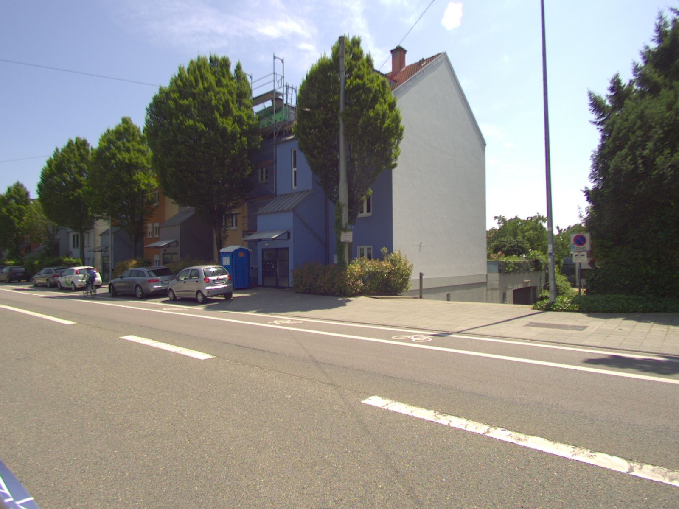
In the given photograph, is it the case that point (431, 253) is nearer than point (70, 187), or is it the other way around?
point (431, 253)

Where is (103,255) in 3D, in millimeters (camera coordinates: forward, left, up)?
(36939, 20948, -66)

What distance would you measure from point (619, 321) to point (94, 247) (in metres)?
45.3

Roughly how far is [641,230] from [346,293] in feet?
32.6

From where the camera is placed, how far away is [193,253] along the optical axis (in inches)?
1153

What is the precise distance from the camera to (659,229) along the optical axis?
12.5 metres

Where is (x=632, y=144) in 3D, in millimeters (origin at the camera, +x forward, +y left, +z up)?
(12715, -8609, 3140)

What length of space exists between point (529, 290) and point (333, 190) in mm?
31735

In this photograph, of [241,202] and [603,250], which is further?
[241,202]

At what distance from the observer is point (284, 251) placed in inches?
854

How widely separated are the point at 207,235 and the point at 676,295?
2617 centimetres

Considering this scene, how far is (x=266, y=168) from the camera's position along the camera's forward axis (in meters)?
26.0

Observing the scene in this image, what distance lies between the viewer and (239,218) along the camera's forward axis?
2835 centimetres

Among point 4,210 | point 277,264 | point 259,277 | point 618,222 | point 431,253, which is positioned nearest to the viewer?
point 618,222

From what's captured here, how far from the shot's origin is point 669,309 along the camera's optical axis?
11.5 m

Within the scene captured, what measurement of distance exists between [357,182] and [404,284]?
5.17 meters

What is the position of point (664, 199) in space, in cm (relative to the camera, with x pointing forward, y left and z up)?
(1183, -886, 145)

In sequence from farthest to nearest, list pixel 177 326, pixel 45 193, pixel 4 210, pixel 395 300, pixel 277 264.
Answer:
pixel 4 210 > pixel 45 193 > pixel 277 264 > pixel 395 300 > pixel 177 326

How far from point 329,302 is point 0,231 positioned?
2031 inches

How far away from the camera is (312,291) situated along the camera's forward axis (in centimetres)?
1861

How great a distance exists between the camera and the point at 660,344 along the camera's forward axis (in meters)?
7.86

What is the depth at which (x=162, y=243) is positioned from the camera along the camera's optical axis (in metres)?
29.8

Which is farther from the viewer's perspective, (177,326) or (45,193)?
(45,193)
